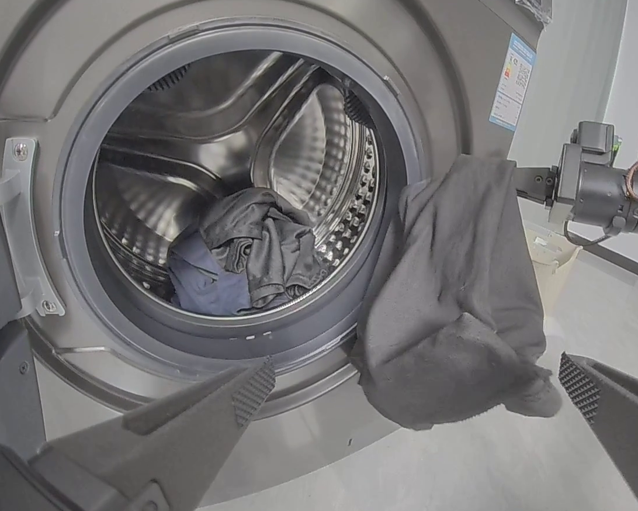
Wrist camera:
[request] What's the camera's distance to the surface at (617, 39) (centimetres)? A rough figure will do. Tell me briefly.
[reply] 105 centimeters or so.
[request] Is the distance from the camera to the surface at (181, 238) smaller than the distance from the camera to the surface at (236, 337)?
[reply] no
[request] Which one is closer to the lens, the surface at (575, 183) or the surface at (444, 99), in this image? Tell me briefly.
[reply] The surface at (575, 183), I think.
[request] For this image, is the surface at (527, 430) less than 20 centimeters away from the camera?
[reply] no
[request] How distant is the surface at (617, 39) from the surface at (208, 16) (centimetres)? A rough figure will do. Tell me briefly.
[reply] About 259 centimeters, straight-line.
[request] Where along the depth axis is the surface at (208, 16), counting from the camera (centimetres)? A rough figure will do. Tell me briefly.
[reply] It's roughly 16 centimeters from the lens.
